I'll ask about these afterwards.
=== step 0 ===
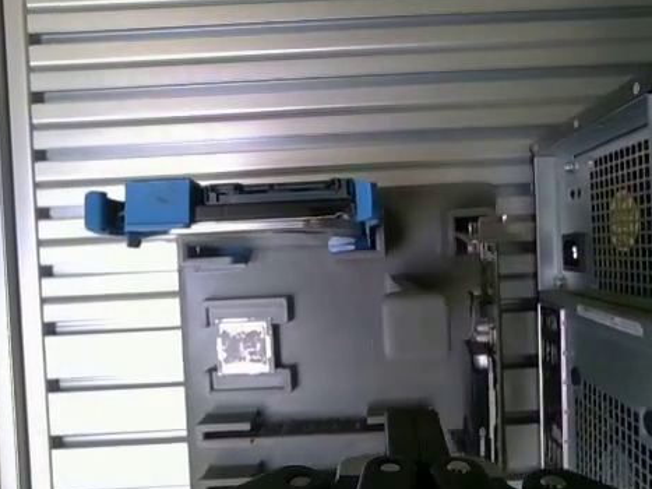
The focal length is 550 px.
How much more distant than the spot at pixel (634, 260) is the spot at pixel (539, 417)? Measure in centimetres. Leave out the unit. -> 11.3
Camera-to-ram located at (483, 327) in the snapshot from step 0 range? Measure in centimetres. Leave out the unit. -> 29.8
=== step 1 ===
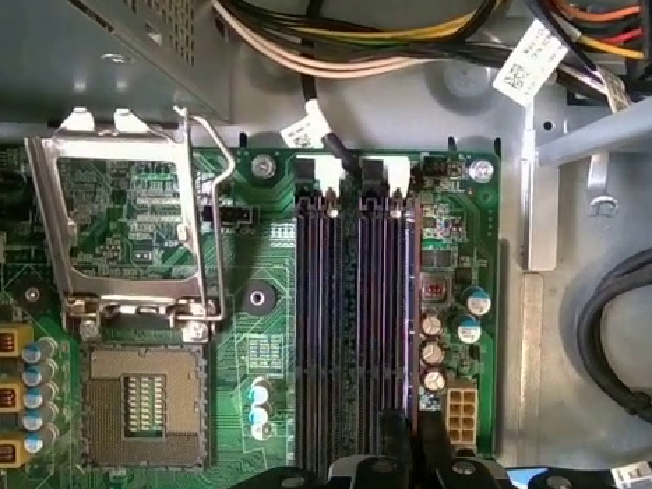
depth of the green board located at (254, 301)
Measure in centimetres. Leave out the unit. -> 18.6
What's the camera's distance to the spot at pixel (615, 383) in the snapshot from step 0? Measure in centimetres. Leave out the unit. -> 24.7
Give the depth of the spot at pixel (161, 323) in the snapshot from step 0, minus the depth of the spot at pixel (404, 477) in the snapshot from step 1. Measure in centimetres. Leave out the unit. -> 27.3
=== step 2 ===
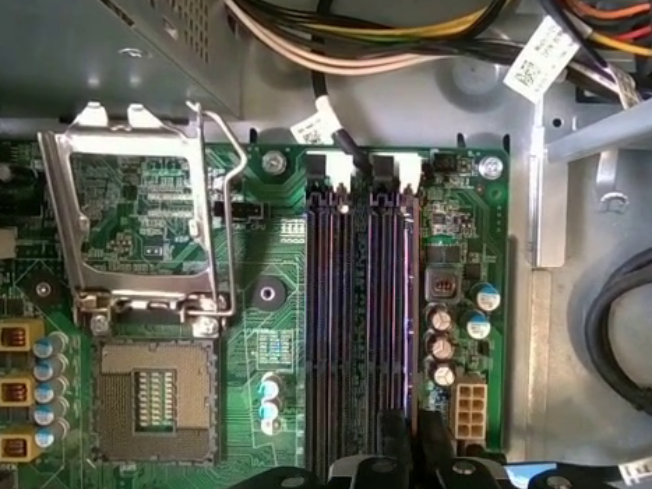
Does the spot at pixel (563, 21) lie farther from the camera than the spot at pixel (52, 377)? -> no
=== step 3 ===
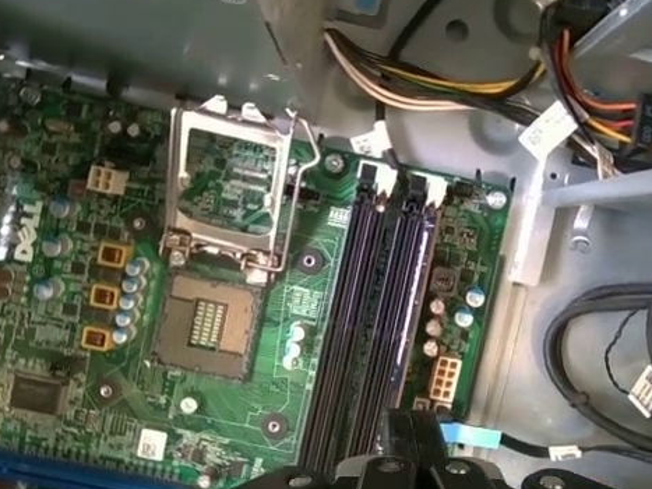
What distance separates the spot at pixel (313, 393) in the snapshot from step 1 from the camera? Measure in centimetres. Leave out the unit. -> 18.0
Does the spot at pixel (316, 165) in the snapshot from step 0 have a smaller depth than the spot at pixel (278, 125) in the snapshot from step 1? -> no
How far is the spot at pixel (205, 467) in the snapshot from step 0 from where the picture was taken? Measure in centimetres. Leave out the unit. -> 37.3
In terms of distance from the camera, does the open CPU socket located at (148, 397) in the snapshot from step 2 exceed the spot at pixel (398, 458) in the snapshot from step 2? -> yes
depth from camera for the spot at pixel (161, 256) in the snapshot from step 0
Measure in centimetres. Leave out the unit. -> 38.6
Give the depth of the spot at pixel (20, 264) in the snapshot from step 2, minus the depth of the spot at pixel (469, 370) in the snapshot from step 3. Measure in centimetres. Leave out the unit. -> -4.9
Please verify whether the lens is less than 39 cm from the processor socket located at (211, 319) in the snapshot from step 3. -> yes
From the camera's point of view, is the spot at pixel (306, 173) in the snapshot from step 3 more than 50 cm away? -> no
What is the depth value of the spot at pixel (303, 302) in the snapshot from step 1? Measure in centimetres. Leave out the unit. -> 18.0
